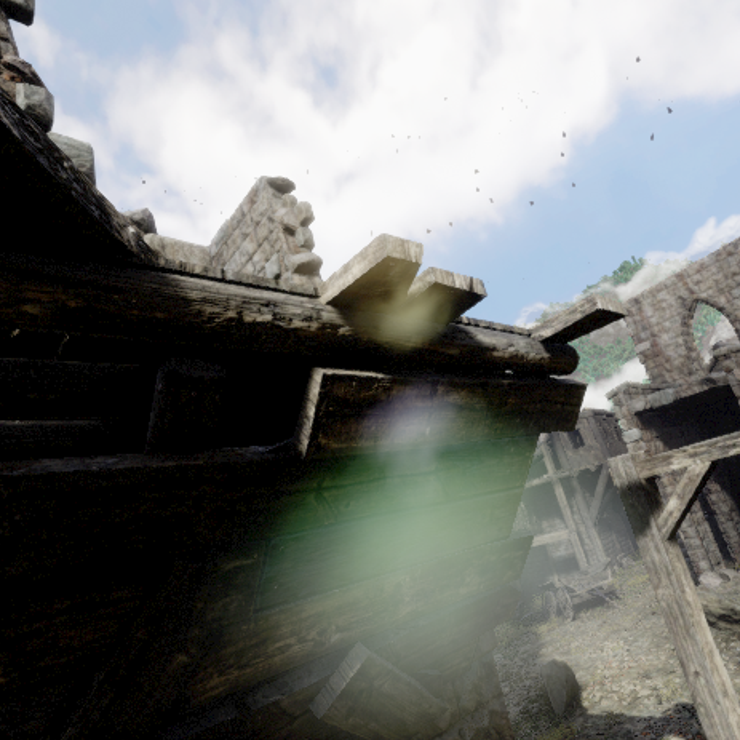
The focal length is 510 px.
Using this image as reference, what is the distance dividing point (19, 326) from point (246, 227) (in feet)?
24.4

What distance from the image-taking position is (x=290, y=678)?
324 centimetres

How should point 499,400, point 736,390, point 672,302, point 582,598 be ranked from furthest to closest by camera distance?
point 672,302, point 582,598, point 736,390, point 499,400

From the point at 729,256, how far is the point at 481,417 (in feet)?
67.7

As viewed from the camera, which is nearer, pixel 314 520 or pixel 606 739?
pixel 314 520

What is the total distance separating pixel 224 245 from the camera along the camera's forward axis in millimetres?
9646

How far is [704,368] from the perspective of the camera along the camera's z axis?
1956 cm

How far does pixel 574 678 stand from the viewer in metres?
11.7

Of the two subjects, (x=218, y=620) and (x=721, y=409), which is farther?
(x=721, y=409)

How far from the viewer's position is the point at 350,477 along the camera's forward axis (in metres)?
3.09

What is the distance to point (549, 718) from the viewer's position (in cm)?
1096

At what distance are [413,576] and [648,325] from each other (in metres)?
21.5

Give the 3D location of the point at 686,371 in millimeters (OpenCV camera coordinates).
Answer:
(13040, 42, 20028)

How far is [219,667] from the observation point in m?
2.91

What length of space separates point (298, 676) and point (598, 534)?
26.2m

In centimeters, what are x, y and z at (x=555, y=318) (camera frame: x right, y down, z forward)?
(143, -40, 382)

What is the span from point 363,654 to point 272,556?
1.04 meters

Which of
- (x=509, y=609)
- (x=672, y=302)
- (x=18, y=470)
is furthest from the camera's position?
(x=672, y=302)

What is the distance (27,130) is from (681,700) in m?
12.9

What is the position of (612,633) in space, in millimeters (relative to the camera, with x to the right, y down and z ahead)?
(7324, 7913, 14913)

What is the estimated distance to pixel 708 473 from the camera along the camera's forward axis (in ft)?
15.4

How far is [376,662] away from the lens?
3450 millimetres

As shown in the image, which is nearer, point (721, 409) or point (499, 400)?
point (499, 400)
